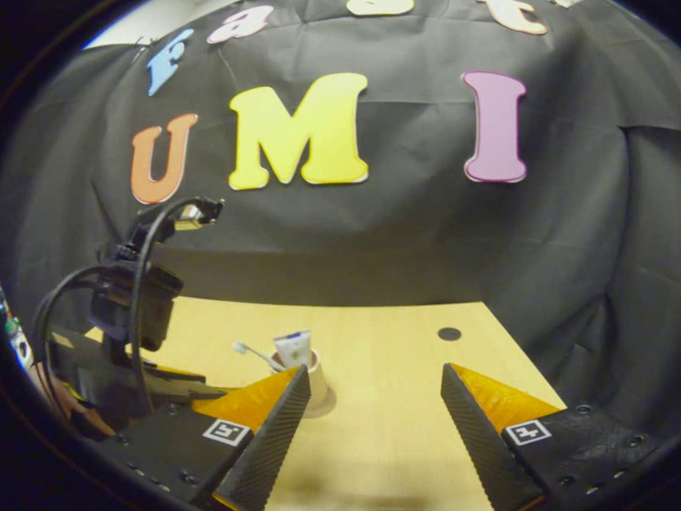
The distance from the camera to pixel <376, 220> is 558 millimetres.
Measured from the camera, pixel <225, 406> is 95 millimetres away.
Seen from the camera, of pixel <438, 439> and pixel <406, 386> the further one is pixel <406, 386>.
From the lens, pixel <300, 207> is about 585 millimetres away.
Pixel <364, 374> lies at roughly 411 millimetres from the camera.
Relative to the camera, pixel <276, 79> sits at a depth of 510 millimetres.
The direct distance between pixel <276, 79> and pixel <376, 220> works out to 494 millimetres.
